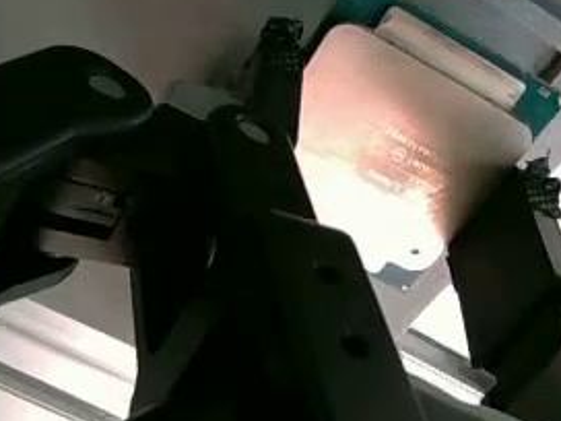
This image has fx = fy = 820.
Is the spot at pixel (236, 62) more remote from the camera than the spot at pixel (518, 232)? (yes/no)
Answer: Yes.
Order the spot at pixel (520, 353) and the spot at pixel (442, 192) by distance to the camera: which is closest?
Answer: The spot at pixel (520, 353).
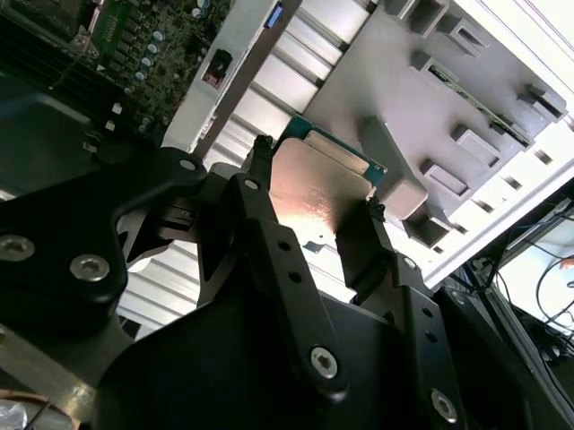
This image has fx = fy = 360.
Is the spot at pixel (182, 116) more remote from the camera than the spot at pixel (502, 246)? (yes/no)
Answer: No.
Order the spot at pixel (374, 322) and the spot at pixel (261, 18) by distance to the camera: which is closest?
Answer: The spot at pixel (374, 322).
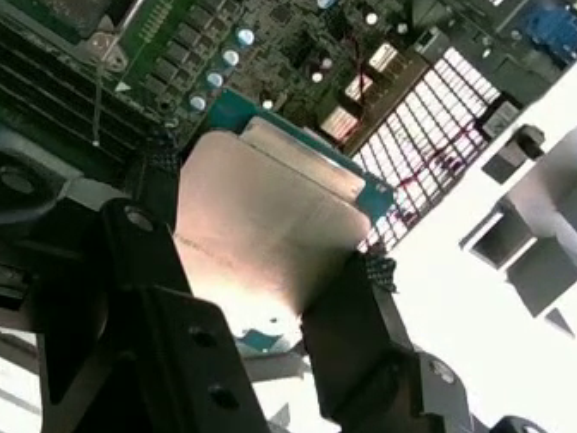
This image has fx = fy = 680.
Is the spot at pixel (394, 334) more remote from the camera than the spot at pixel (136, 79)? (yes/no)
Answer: No.
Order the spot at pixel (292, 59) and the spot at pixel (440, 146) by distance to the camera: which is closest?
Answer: The spot at pixel (440, 146).
